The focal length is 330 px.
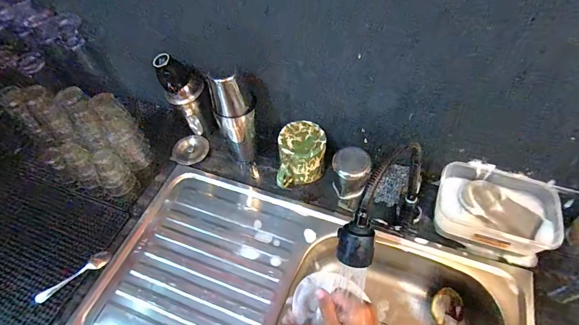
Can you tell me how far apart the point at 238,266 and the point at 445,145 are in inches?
18.62

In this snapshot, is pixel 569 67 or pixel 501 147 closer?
pixel 569 67

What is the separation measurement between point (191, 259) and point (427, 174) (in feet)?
1.663

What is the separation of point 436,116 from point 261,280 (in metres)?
0.464

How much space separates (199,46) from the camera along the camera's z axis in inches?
26.64

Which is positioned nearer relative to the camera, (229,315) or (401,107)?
(229,315)

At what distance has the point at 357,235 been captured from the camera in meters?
0.419

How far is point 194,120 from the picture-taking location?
773mm

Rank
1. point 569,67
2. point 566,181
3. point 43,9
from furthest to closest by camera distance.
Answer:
point 43,9
point 566,181
point 569,67

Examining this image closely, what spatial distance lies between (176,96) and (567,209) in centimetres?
80.1

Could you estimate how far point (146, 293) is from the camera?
1.977 ft

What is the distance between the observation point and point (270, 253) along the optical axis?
0.641 meters

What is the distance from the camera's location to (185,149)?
785 millimetres

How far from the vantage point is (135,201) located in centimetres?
73.7

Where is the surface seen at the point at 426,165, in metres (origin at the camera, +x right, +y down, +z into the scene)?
(0.281, 0.007, 0.667)

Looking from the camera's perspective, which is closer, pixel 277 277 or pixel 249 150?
pixel 277 277

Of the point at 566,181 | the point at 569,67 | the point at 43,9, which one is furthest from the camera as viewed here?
the point at 43,9

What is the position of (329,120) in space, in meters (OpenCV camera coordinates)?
(0.086, -0.092, 0.709)

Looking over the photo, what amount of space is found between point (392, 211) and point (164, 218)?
1.554ft

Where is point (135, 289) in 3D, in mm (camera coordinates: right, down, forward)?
(-286, 235, 607)

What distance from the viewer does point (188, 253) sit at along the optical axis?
2.134ft

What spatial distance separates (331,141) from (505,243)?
14.84 inches

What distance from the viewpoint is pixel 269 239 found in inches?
25.85
